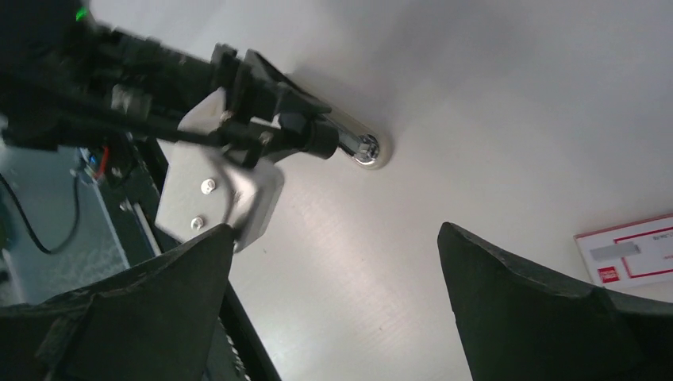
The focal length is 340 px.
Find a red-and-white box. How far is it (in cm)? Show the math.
Pixel: (627, 250)
Edges: (623, 224), (637, 285)
Span in the image = √((637 − 623)² + (285 − 224)²) = 63 px
Actual span ≈ 3.9 cm
Depth = focal length × actual span / span in the image = 340 × 3.9 / 63 = 21.0 cm
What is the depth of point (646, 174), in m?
0.23
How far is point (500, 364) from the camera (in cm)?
9.5
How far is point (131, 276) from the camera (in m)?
0.09
